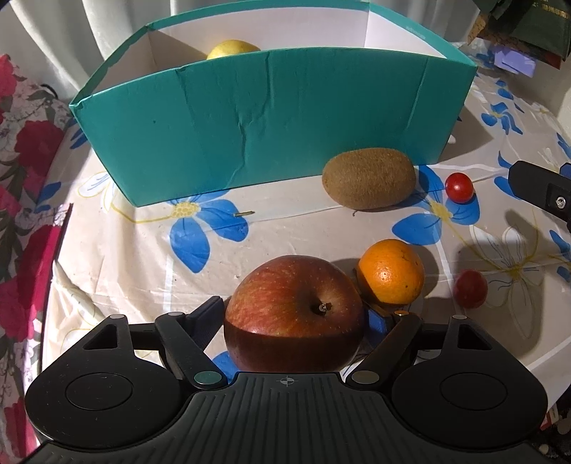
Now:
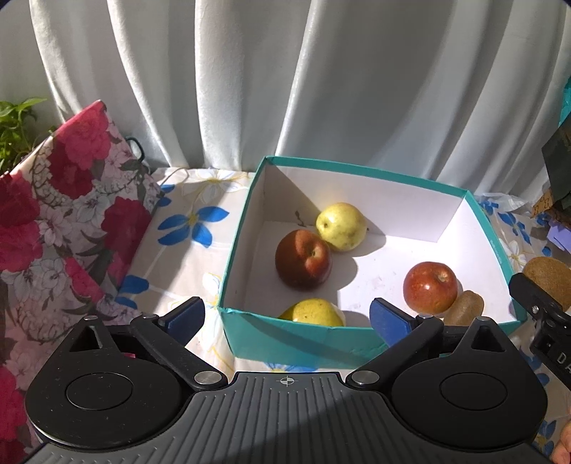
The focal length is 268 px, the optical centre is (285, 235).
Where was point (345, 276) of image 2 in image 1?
hidden
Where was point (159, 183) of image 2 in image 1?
hidden
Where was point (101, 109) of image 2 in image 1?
[5, 59]
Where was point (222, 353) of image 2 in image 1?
[121, 207]
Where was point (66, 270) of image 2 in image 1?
out of view
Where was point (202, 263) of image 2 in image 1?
hidden
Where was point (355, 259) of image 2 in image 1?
hidden
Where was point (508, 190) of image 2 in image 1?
[442, 36]
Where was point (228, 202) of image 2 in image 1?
hidden
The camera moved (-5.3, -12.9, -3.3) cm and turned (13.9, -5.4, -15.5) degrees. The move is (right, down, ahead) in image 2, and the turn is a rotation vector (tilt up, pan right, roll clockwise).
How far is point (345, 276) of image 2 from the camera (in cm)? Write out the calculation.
In image 1: hidden, so can't triangulate
Depth ≈ 32.9 cm
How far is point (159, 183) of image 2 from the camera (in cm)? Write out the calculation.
In image 1: hidden, so can't triangulate
Depth ≈ 43.7 cm
